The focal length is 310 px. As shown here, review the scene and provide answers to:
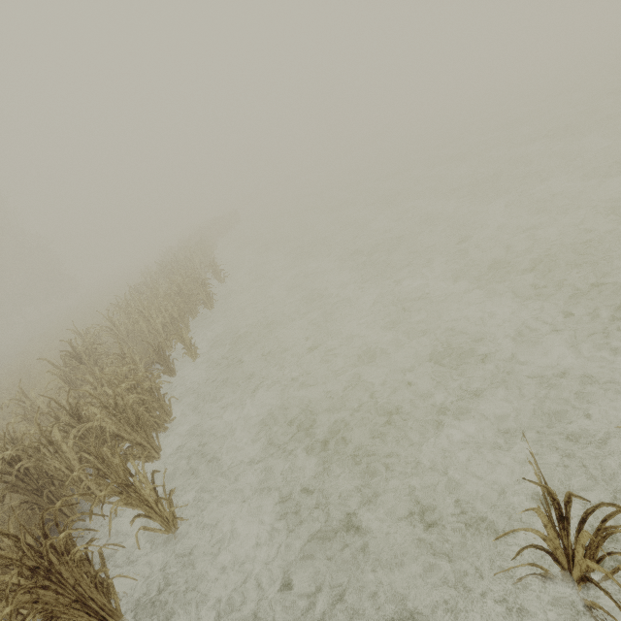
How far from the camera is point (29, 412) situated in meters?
7.80

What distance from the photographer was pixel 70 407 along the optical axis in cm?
540

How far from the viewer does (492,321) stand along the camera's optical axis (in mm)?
5922

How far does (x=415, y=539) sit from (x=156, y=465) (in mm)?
4754

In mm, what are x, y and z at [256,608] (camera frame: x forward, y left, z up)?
(3428, 594, -3294)

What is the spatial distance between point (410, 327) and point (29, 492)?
288 inches

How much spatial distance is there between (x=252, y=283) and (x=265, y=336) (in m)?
5.63

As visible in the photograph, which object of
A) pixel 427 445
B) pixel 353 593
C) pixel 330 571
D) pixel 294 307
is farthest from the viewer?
pixel 294 307

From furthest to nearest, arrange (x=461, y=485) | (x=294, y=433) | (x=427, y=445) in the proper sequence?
(x=294, y=433), (x=427, y=445), (x=461, y=485)

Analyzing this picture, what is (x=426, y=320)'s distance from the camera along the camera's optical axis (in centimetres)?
683

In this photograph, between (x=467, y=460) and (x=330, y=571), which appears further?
(x=467, y=460)

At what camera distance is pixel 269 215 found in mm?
33844

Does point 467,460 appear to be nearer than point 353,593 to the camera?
No

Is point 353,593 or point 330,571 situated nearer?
point 353,593

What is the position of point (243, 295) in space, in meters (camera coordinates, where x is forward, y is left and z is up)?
(13.34, 2.90, 0.65)

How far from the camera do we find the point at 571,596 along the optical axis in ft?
8.49

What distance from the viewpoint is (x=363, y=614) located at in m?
3.08

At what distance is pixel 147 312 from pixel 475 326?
889cm

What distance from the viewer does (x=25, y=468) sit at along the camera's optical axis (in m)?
4.85
